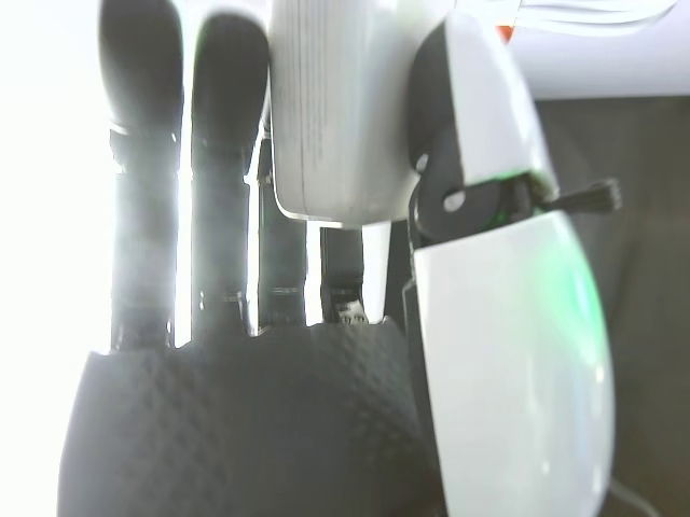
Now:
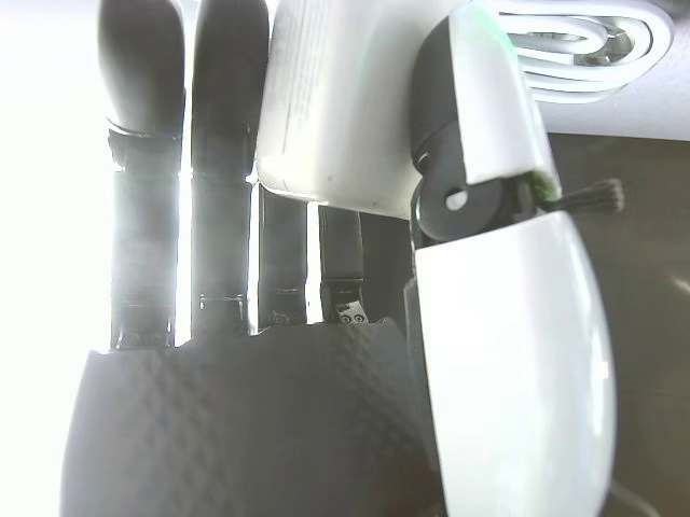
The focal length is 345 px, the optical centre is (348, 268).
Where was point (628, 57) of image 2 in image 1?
out of view
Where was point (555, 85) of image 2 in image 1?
[594, 19]
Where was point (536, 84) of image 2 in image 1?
[575, 19]
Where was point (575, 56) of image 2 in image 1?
out of view
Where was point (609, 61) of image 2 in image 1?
out of view
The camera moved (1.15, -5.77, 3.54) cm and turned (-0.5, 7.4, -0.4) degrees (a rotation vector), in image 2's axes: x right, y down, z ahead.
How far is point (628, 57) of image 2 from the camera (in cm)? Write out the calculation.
Match in image 1: out of view, so can't triangulate
Estimated depth ~ 18.1 cm
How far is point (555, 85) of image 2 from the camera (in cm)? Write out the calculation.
Match in image 1: (594, 19)
Lens distortion: too large to triangulate
Estimated depth ~ 19.9 cm
